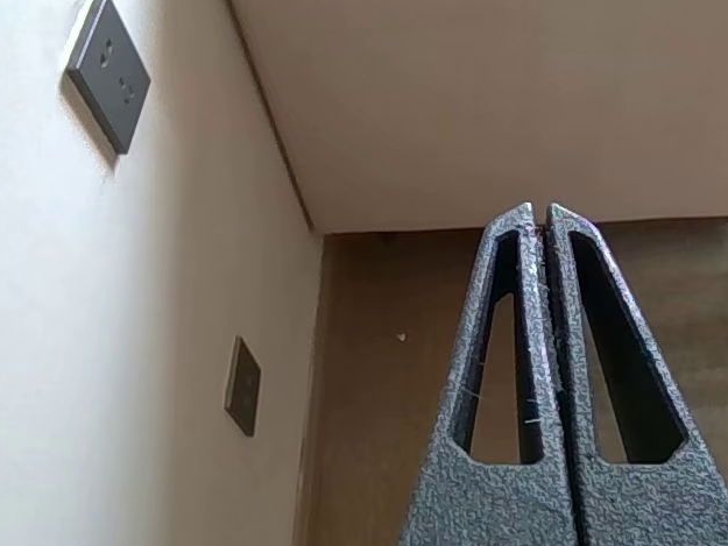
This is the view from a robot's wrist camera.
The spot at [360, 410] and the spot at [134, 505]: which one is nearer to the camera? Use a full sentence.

Between the spot at [360, 410] and the spot at [134, 505], the one that comes first in depth is the spot at [134, 505].

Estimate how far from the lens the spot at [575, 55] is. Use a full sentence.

Along the camera's viewing axis, the spot at [575, 55] is 88.7 cm out.

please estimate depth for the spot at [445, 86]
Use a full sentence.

The spot at [445, 86] sits 94.4 cm from the camera.

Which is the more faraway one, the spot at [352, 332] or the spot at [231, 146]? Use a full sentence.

Of the spot at [352, 332] and the spot at [231, 146], the one with the larger depth is the spot at [352, 332].

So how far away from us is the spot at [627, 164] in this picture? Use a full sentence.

The camera depth at the spot at [627, 164] is 104.4 cm.

